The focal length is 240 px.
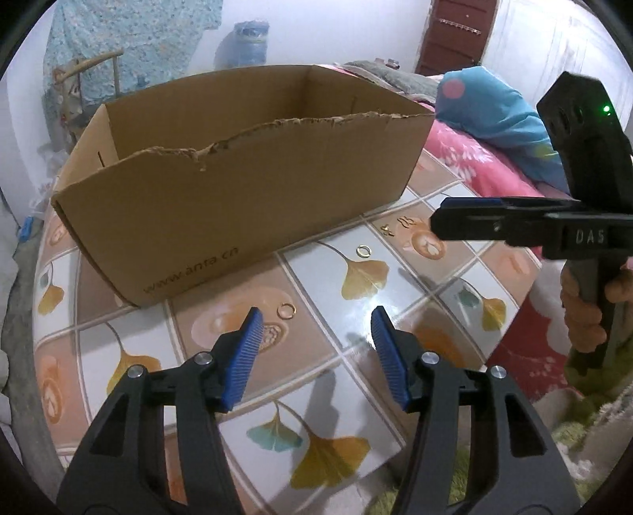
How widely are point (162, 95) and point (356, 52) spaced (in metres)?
2.353

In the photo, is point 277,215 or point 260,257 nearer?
point 277,215

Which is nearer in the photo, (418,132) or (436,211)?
(436,211)

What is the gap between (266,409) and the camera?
123mm

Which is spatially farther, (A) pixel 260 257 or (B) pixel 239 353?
(A) pixel 260 257

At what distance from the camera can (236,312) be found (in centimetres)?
16.2

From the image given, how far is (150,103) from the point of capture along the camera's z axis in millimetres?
198

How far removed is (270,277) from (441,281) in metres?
0.154

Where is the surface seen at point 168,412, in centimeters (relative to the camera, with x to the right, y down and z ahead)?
(-9.5, 10.1, 10.6)

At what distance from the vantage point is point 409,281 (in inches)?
7.94

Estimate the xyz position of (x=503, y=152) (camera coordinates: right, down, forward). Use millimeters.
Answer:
(497, -266, 470)

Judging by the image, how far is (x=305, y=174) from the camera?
15.4cm

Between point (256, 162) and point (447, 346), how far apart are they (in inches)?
7.43

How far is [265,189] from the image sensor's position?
0.144 metres

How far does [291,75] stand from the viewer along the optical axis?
28.5 cm

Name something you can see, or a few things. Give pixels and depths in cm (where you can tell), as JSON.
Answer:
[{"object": "ginkgo-patterned tabletop", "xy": [352, 341], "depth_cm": 16.1}, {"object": "tiny stud", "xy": [387, 230], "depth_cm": 23.9}, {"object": "blue pillow", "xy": [495, 119], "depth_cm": 41.3}, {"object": "thin gold ring", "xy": [286, 311]}, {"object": "open cardboard box", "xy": [237, 178], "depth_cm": 12.4}, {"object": "thicker ring", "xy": [363, 250]}]

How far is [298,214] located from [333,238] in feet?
0.164

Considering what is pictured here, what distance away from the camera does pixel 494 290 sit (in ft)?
0.682
